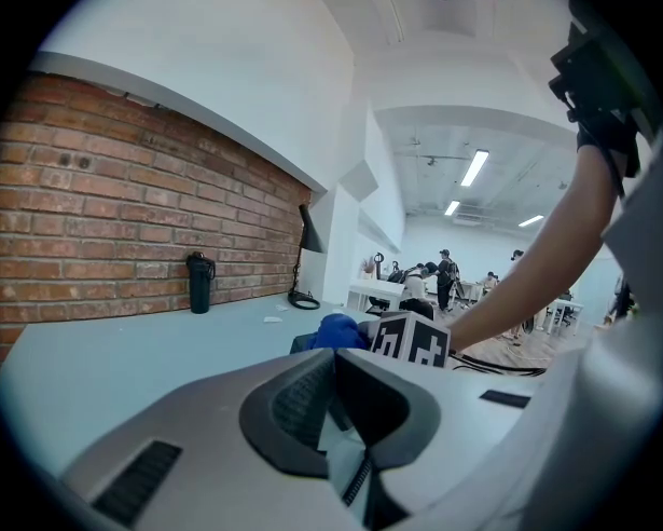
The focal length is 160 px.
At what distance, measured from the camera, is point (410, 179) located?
3.51 m

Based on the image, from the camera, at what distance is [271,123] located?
0.49m

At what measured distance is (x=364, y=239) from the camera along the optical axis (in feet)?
7.36

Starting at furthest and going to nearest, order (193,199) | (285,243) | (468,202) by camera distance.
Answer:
1. (468,202)
2. (285,243)
3. (193,199)

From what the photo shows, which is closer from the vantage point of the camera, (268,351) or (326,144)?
(268,351)

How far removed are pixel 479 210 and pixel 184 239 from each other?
6134 mm

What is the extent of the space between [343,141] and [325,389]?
1.18 meters

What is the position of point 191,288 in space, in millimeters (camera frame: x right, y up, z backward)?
(-480, -79, -458)

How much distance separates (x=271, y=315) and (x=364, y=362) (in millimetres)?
589

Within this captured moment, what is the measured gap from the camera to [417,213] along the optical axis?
198.90 inches

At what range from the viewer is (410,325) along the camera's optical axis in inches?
5.46

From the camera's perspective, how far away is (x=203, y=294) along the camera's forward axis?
0.48m

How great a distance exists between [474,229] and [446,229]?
999mm

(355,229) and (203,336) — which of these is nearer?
(203,336)

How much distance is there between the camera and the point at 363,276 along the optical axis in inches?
93.22

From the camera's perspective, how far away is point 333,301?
109.2 cm

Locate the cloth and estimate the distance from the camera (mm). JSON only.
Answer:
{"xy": [337, 332], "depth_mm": 226}

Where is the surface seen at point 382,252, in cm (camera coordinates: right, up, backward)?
(102.4, 27.4, -319.9)
